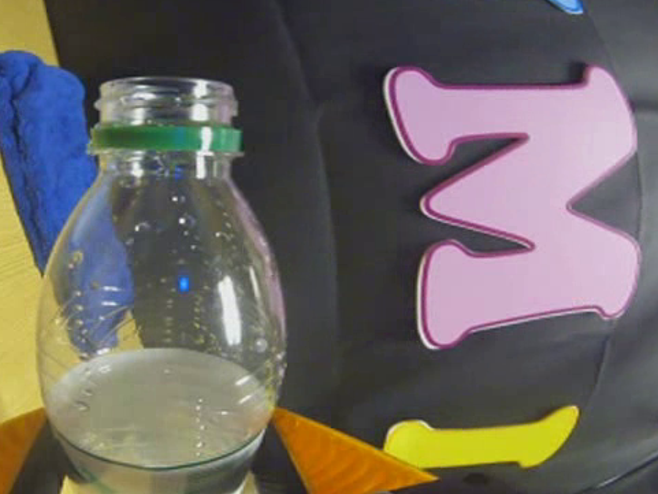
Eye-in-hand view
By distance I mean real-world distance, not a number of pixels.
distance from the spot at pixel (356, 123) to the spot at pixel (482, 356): 36.6 centimetres.
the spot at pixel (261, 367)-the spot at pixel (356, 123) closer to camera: The spot at pixel (261, 367).
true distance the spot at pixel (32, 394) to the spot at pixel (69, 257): 24.0 centimetres.
